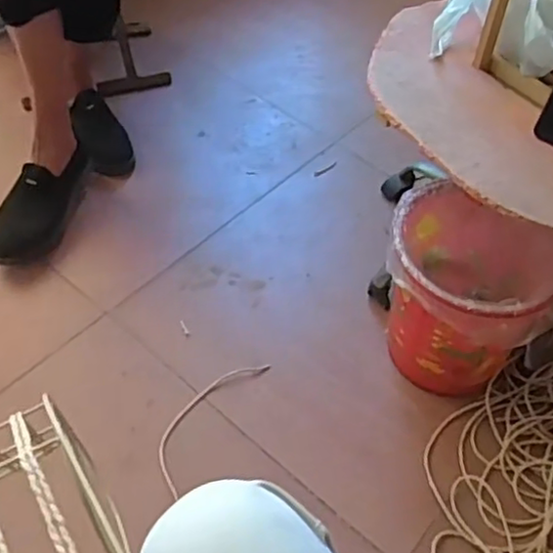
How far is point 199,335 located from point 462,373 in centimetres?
41.8

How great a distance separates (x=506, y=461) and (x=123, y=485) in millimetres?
541

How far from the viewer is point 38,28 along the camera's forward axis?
1.007m

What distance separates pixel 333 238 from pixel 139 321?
36.6 cm

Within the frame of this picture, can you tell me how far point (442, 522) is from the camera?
2.987ft

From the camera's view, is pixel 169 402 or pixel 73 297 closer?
pixel 169 402

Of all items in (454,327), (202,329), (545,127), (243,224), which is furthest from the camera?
(243,224)

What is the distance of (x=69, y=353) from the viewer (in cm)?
106.1

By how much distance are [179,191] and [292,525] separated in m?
0.909

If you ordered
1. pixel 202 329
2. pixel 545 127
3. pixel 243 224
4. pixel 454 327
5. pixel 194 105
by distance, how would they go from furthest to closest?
1. pixel 194 105
2. pixel 243 224
3. pixel 202 329
4. pixel 454 327
5. pixel 545 127

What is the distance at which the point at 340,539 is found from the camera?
0.910 m

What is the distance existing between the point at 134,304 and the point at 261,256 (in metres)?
0.233

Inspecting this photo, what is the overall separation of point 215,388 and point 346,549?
0.299 m

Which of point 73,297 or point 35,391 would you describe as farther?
point 73,297

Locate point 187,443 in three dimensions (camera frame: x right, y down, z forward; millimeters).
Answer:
(-124, 235, 979)

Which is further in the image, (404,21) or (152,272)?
(152,272)

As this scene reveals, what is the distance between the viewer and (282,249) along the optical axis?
1193 mm

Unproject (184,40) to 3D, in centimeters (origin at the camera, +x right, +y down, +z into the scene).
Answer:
(-22.4, -57.5, 159.1)

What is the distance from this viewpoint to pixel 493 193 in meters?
0.742

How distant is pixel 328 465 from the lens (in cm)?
96.3

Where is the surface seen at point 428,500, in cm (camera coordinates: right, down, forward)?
(21.2, 31.0, 92.8)

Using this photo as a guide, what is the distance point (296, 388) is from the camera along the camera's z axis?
1037mm

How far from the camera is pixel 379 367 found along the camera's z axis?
1041mm
